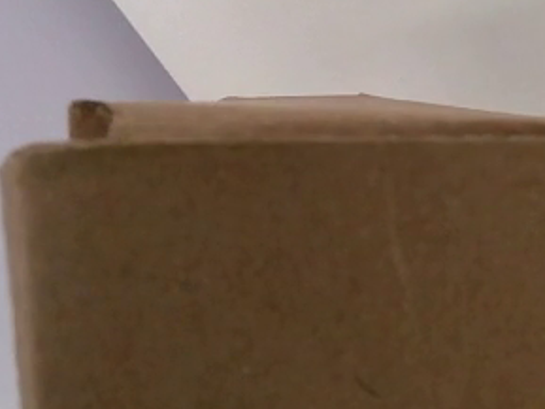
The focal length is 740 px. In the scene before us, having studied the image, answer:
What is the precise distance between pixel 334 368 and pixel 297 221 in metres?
0.011

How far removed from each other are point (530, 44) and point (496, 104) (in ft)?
0.149

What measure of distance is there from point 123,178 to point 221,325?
1.2cm

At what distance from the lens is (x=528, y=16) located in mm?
252

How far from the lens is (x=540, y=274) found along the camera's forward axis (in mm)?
54

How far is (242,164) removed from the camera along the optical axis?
5.1 centimetres

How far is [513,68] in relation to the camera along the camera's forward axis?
0.910 feet

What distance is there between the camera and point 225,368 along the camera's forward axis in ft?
0.174

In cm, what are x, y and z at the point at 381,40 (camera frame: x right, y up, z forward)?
(5.2, 7.7, 34.5)

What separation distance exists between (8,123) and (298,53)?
32.7 cm

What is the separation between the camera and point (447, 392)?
54mm

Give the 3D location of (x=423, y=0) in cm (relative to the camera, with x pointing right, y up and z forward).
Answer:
(6.2, 8.3, 29.7)

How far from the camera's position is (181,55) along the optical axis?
62.4cm

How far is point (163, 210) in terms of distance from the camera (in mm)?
51

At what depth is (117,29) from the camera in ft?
2.232

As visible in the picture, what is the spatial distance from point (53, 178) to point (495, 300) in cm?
3.2

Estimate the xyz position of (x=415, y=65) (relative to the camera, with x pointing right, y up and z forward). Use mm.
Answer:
(66, 64, 334)
